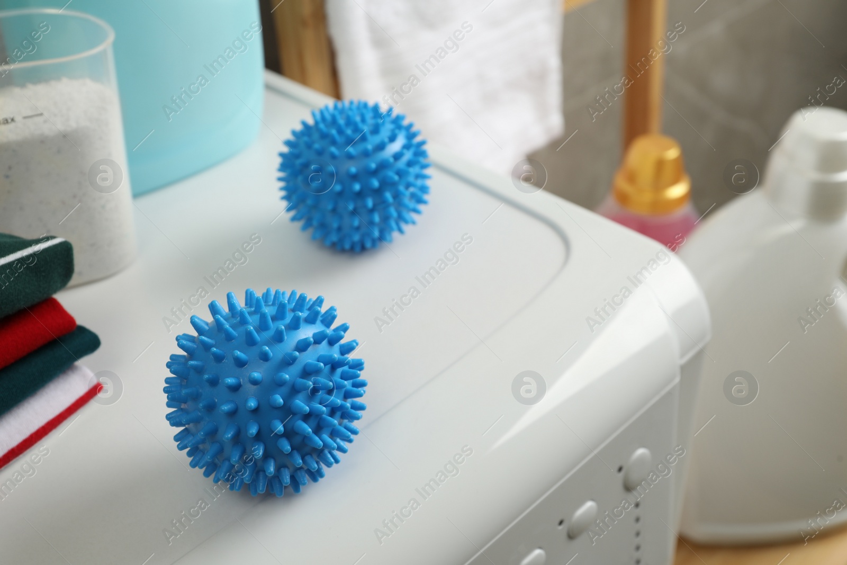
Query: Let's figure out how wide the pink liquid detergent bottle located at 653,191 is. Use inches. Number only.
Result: 2.9
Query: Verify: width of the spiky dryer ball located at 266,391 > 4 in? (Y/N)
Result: N
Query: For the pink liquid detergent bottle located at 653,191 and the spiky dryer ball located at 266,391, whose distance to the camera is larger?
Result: pink liquid detergent bottle
